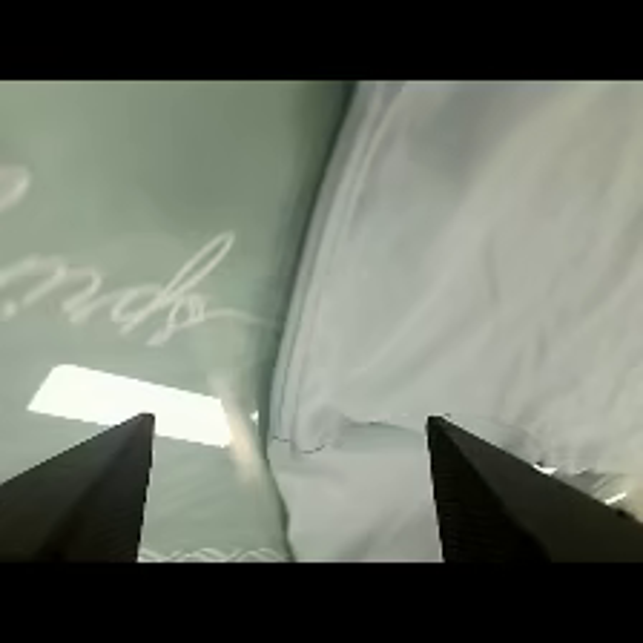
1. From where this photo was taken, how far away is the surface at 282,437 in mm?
289 millimeters.
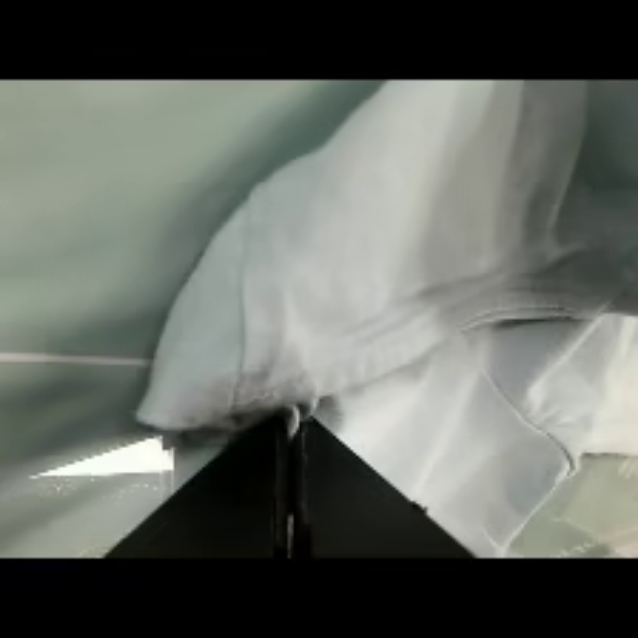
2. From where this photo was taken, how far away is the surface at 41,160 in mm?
105 millimeters.
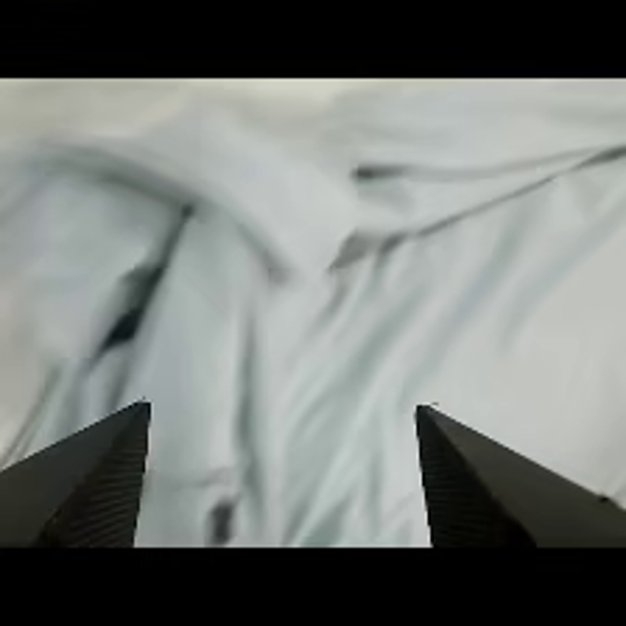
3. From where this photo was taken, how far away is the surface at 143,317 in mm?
279 millimeters.
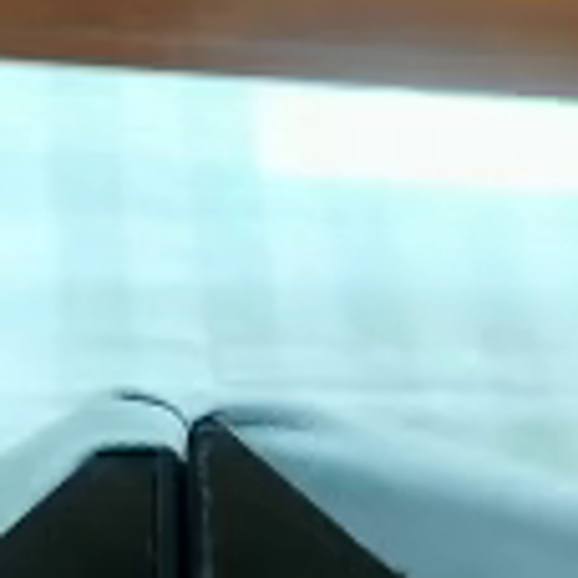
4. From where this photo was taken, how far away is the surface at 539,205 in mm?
736 millimeters.
